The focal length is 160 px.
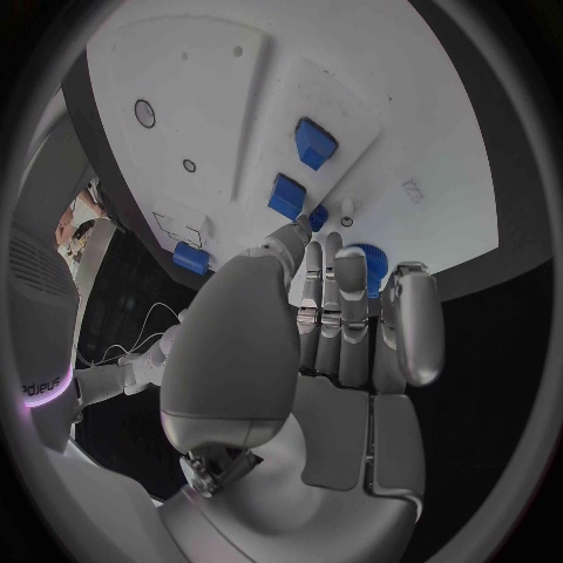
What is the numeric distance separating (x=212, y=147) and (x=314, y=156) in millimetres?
72

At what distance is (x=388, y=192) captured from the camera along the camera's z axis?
3.63 inches

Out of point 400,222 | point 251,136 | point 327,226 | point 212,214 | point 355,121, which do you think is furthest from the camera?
point 212,214

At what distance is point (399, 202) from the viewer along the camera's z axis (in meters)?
0.094

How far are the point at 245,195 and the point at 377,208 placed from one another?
111 millimetres

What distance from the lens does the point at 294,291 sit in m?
0.291

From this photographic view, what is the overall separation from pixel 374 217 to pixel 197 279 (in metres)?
0.476

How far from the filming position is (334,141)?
0.071 metres

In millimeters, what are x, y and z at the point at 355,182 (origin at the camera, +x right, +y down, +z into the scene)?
(51, -56, 96)

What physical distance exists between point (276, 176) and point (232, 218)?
8.1 cm

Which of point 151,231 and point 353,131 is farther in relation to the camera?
point 151,231

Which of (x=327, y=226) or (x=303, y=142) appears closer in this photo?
(x=303, y=142)

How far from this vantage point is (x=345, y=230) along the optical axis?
0.452 ft

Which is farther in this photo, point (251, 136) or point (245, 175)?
point (245, 175)

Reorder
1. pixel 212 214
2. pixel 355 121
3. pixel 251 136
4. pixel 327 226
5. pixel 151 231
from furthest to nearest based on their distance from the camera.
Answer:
pixel 151 231
pixel 212 214
pixel 327 226
pixel 251 136
pixel 355 121

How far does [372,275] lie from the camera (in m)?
0.150

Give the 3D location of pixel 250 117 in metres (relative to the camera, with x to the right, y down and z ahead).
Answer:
(-0.020, -0.079, 0.074)

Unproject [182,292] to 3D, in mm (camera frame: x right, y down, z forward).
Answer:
(-905, 75, 1246)

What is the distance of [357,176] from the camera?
92mm

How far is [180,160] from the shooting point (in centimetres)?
9.7

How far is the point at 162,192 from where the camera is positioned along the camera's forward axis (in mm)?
144

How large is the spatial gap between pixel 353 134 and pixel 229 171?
8.7 centimetres

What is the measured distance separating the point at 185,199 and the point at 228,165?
0.086 m
